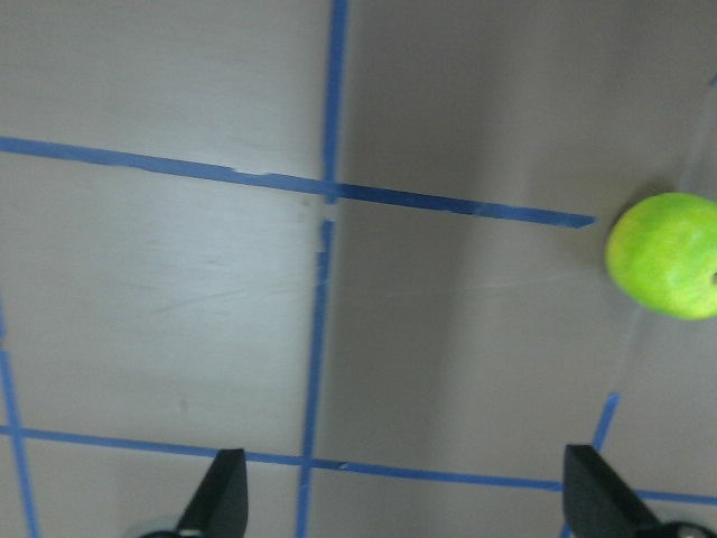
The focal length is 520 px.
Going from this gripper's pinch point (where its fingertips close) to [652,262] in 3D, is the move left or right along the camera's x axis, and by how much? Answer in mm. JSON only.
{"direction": "right", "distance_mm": 169}

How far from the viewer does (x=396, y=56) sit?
324 mm

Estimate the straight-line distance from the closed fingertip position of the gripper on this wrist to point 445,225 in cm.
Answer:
22.7

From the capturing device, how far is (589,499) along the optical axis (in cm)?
12.8

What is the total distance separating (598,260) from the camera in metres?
0.376

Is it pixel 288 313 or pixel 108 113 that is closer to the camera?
pixel 108 113

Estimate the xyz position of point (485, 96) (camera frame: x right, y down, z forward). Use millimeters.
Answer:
(79, -111, 333)

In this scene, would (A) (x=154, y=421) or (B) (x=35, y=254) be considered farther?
(A) (x=154, y=421)

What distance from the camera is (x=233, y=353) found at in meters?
0.402

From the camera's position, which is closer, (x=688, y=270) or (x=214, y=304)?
(x=688, y=270)

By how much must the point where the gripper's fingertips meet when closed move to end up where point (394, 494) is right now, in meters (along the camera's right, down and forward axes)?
(0.017, 0.138, 0.295)

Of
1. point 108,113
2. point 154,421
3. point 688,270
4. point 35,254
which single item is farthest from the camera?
point 154,421

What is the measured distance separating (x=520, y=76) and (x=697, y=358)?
0.262 m

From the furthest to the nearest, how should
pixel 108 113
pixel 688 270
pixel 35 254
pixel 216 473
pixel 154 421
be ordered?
pixel 154 421 > pixel 35 254 > pixel 108 113 > pixel 688 270 > pixel 216 473

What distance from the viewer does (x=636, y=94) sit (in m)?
0.333

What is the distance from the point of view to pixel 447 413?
423mm

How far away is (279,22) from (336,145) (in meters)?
0.080

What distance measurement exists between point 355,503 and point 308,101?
34.0 cm

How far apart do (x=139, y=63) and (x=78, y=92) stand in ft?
0.146

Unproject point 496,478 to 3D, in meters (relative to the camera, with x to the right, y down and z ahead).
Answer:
(0.117, 0.179, 0.449)

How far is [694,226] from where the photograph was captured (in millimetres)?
314

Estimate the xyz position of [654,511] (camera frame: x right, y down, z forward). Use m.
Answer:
(0.263, 0.216, 0.464)

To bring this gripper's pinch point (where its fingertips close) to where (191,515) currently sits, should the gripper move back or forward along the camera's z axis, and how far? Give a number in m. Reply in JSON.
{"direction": "back", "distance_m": 0.048}

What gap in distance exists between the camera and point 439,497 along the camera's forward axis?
1.497 ft

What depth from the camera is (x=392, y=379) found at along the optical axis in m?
0.411

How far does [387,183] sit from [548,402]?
0.223 m

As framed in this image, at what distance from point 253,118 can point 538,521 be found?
1.376 ft
